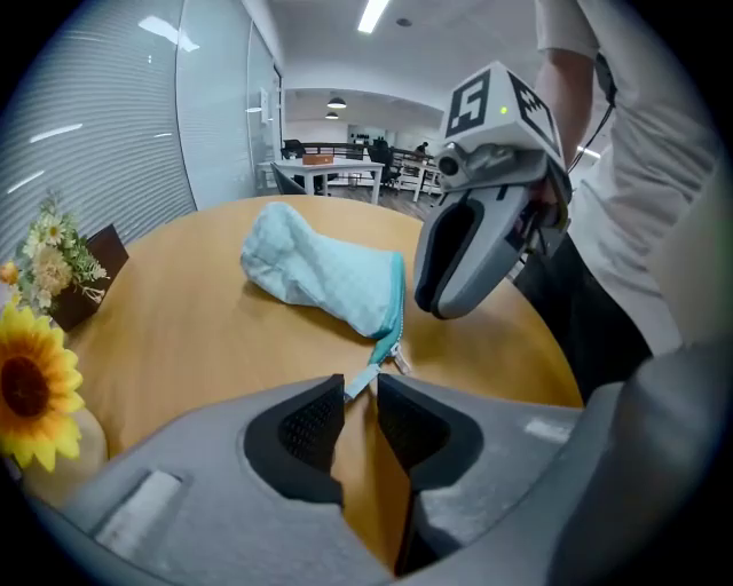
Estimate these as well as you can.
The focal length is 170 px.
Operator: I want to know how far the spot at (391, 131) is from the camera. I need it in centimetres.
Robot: Somewhere near 394.3 cm.
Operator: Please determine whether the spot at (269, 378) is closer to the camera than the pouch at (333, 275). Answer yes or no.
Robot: Yes.
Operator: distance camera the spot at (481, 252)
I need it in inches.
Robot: Roughly 3.7 in from the viewpoint.
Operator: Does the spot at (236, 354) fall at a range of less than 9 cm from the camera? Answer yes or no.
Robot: No.
